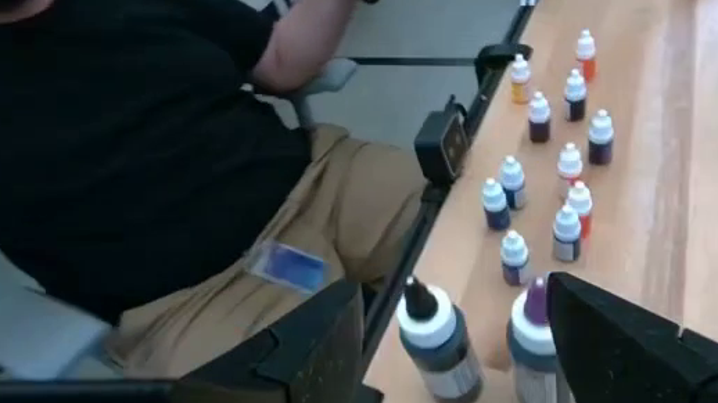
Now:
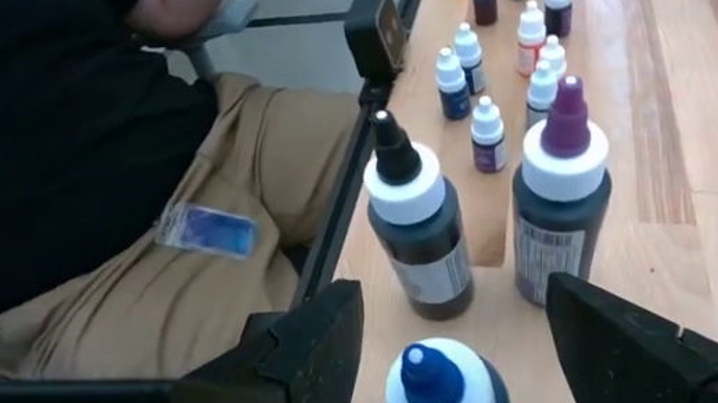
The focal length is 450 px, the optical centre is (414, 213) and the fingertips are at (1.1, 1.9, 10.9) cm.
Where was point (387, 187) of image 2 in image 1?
[412, 323]
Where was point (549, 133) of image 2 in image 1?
[527, 307]
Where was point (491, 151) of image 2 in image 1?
[515, 271]
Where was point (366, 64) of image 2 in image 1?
[430, 169]
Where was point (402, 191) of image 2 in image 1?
[422, 327]
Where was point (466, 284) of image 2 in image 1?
[473, 385]
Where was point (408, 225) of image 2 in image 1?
[425, 348]
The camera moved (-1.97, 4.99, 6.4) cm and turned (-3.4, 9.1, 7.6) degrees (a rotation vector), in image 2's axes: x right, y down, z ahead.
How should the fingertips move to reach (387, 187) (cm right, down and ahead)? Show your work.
Same point in image 1: (412, 323)
Lens distortion: small
Corrected for the turn = (412, 323) rotated by (3.4, -9.1, -7.6) degrees = (353, 300)
Shift in y = 300 − 187 = 113 px
Pixels from centre = 300 − 213 = 87 px
Depth = (focal length × move down − pixels from centre × move ahead) / shift = (450 × 4.99 − 87 × 6.4) / 113 = (2245.5 − 556.8) / 113 = 1688.7 / 113 = 14.9 cm
Right of the camera = (x − centre x) × depth / focal length = (387 − 414) × 14.9 / 450 = -0.9 cm
Down from the camera = (y − centre y) × depth / focal length = (187 − 213) × 14.9 / 450 = -0.9 cm
Offset = (right, down, depth) − fingertips = (-0.9, -0.9, 14.9) − (1.1, 1.9, 10.9) = (-2.0, -2.8, 4.0) cm
Between the fingers? no
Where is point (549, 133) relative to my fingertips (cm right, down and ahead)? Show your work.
Same point in image 1: (527, 307)
Lens distortion: small
Corrected for the turn = (527, 307) rotated by (3.4, -9.1, -7.6) degrees = (462, 267)
Shift in y = 267 − 133 = 134 px
Pixels from centre = 267 − 213 = 54 px
Depth = (focal length × move down − pixels from centre × move ahead) / shift = (450 × 4.99 − 54 × 6.4) / 134 = (2245.5 − 345.6) / 134 = 1899.9 / 134 = 14.2 cm
Right of the camera = (x − centre x) × depth / focal length = (549 − 414) × 14.2 / 450 = 4.3 cm
Down from the camera = (y − centre y) × depth / focal length = (133 − 213) × 14.2 / 450 = -2.5 cm
Offset = (right, down, depth) − fingertips = (4.3, -2.5, 14.2) − (1.1, 1.9, 10.9) = (3.2, -4.4, 3.3) cm
Between the fingers? no
